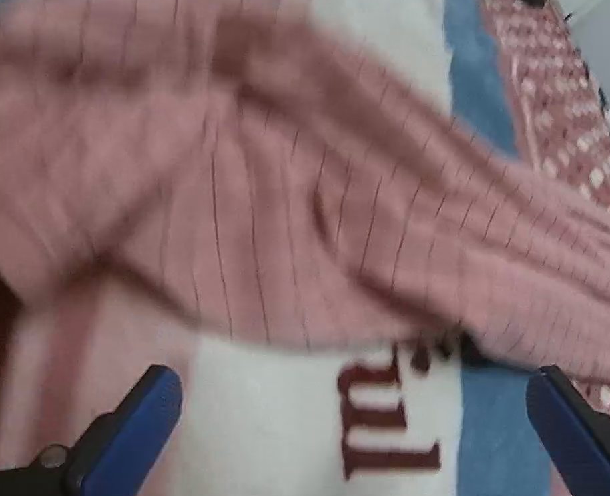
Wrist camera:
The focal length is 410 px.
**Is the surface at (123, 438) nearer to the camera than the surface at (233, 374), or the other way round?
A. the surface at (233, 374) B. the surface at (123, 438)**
B

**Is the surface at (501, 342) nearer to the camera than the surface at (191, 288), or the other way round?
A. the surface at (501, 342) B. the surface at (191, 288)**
B

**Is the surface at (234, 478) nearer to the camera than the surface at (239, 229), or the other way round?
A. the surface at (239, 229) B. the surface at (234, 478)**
B

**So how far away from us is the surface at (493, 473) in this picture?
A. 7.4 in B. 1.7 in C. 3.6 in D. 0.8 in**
A

